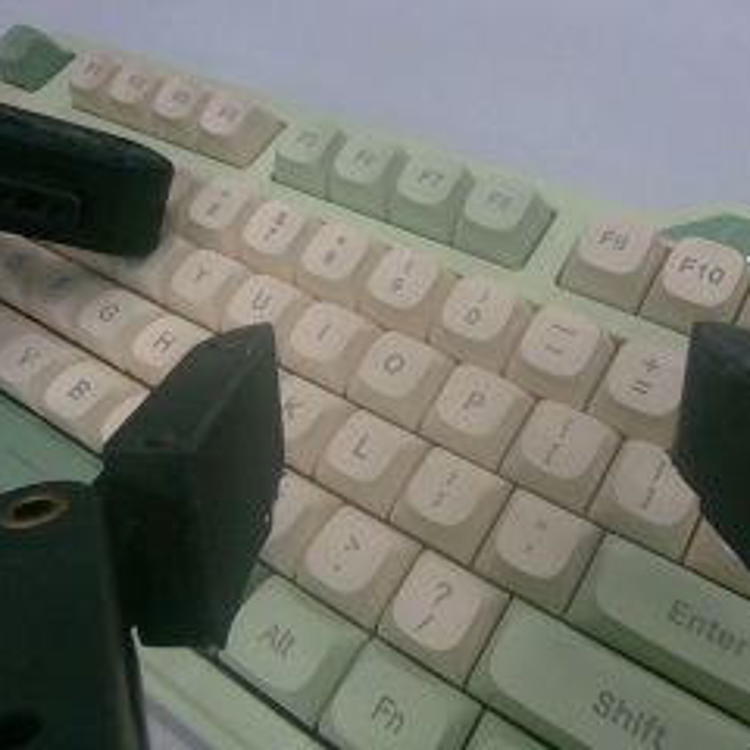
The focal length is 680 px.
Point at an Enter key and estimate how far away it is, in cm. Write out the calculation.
Location: (676, 620)
Edge pixels: (686, 687), (733, 595)
Span in pixels = sqrt((733 - 686)^2 + (687 - 595)^2) = 103 px
Real span ≈ 1.7 cm
Distance = focal length * real span / span in pixels = 680 * 1.7 / 103 = 11.2 cm
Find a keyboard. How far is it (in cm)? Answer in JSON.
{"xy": [504, 601], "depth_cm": 11.7}
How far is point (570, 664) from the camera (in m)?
0.110
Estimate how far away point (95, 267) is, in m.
0.176
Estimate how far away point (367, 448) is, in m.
0.134
